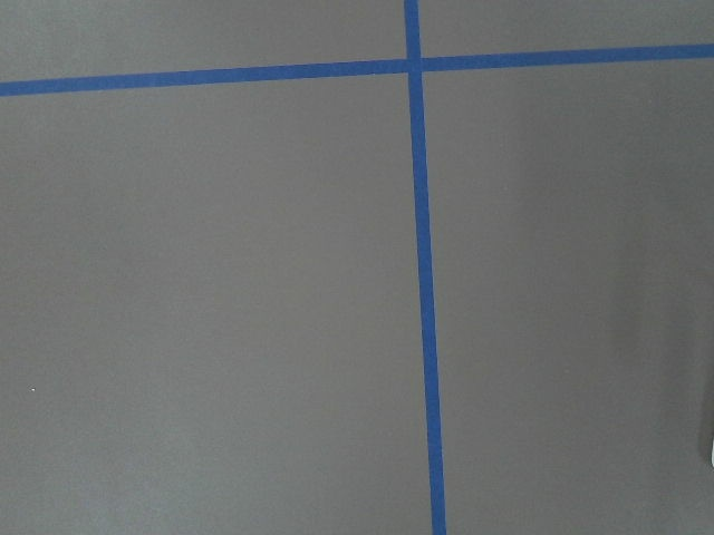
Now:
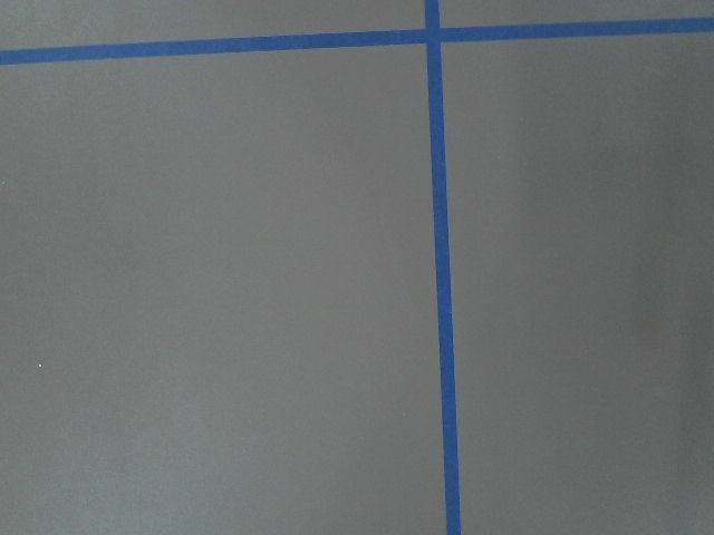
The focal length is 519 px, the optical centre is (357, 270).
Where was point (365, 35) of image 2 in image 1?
[348, 65]
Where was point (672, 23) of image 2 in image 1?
[645, 51]
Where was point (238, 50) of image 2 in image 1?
[225, 81]
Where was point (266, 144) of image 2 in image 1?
[253, 171]
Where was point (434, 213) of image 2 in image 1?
[418, 237]
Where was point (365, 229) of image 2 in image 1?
[351, 253]
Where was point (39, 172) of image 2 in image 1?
[31, 200]
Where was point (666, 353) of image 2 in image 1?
[646, 371]
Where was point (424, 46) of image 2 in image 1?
[406, 75]
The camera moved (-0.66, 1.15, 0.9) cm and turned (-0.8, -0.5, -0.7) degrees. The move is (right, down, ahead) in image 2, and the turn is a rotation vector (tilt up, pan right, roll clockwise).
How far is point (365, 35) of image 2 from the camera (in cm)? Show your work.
In image 1: (348, 65)
Lens distortion: small
Corrected for the turn = (348, 65) rotated by (0.8, 0.5, 0.7) degrees = (355, 57)
Disparity in y = 57 - 35 = 22 px
Pixels from centre = 57 - 270 = -213 px
Depth = (focal length * move down - pixels from centre * move ahead) / disparity = (519 * 1.15 - (-213) * 0.9) / 22 = (596.85 - (-191.7)) / 22 = 788.55 / 22 = 35.8 cm
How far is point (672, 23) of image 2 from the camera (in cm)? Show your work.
In image 1: (645, 51)
Lens distortion: small
Corrected for the turn = (645, 51) rotated by (0.8, 0.5, 0.7) degrees = (655, 45)
Disparity in y = 45 - 23 = 22 px
Pixels from centre = 45 - 270 = -225 px
Depth = (focal length * move down - pixels from centre * move ahead) / disparity = (519 * 1.15 - (-225) * 0.9) / 22 = (596.85 - (-202.5)) / 22 = 799.35 / 22 = 36.3 cm
